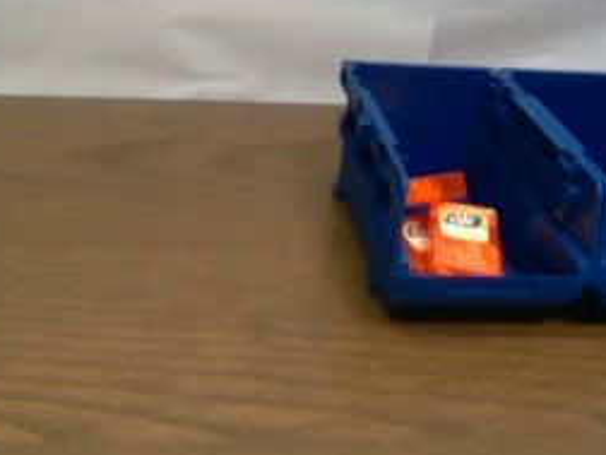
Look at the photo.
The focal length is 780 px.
Hey, how wide's the orange box near (462, 225) in m?
Answer: Around 0.035 metres.
